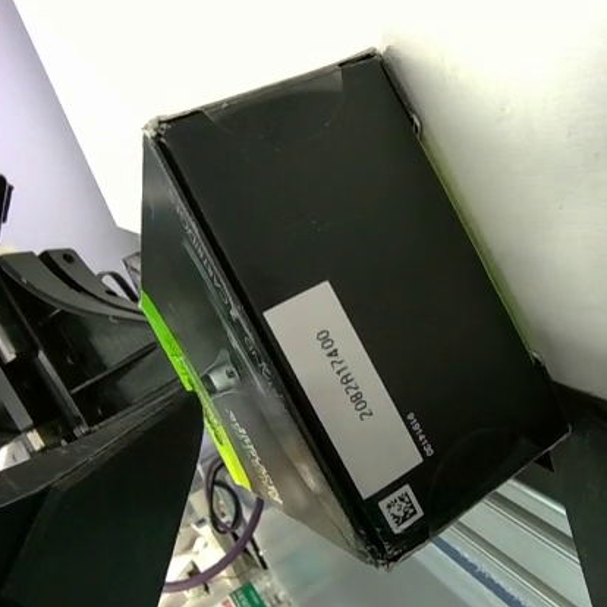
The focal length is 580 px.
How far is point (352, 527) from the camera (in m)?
0.109
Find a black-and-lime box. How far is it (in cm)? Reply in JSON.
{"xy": [321, 298], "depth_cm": 11.1}
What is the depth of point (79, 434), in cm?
28.7
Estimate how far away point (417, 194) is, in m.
0.121
